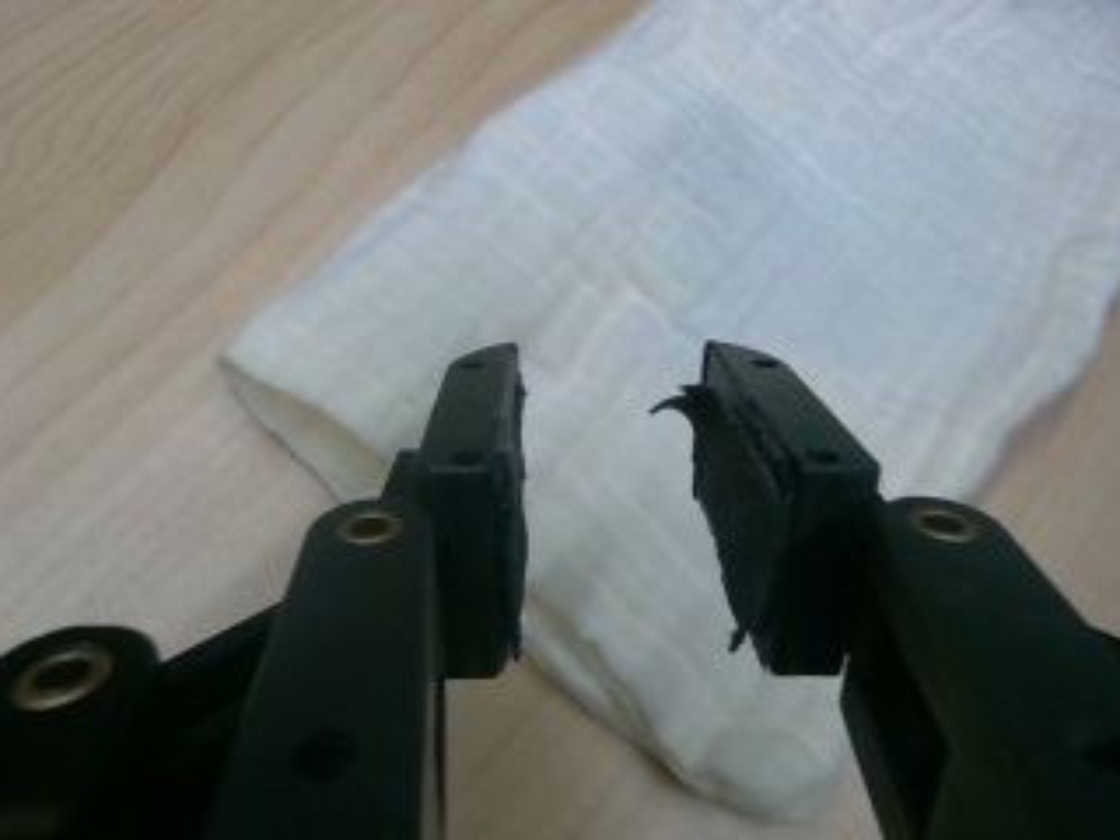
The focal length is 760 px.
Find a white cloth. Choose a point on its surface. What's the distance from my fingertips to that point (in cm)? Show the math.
Where the fingertips would meet: pixel (624, 433), depth ≈ 11.2 cm
White cloth: pixel (852, 183), depth ≈ 19.7 cm
Forward = object depth − fingertip depth = 19.7 − 11.2 = 8.5 cm
Right of the fingertips ≈ 6.7 cm
Down from the fingertips ≈ -6.4 cm
Distance = √(forward² + right² + down²) = √(8.5² + 6.7² + (-6.4)²) = 12.6 cm
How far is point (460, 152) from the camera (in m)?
0.186
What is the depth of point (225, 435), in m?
0.150
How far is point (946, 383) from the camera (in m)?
0.176
